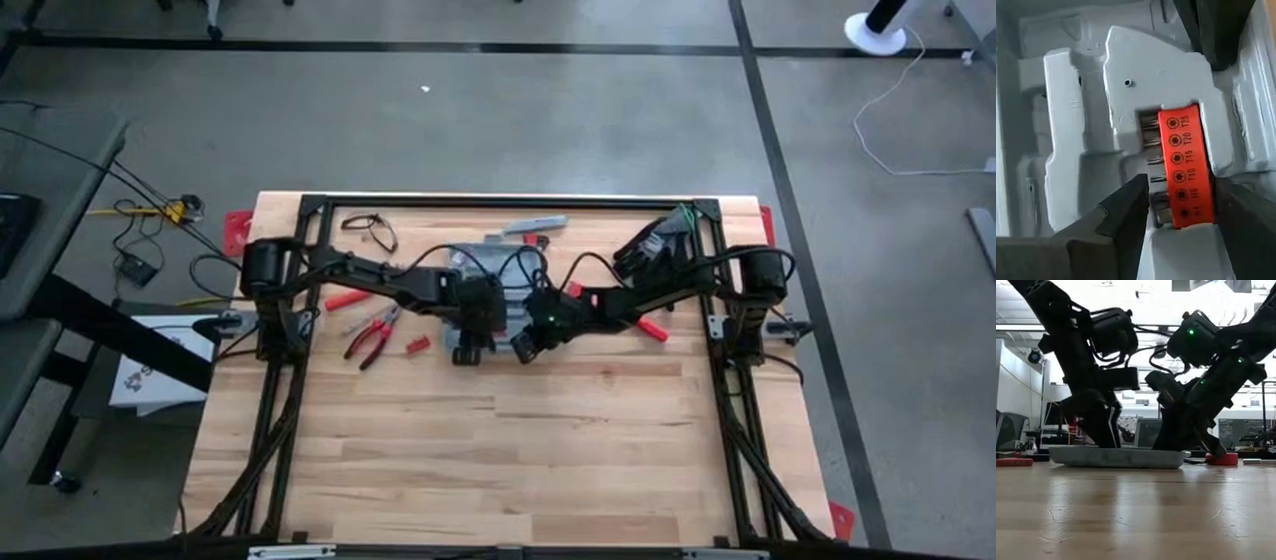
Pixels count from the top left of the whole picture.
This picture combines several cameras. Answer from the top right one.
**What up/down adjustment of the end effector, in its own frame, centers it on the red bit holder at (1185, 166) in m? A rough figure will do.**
up by 0.01

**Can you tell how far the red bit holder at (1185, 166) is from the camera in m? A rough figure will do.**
0.10

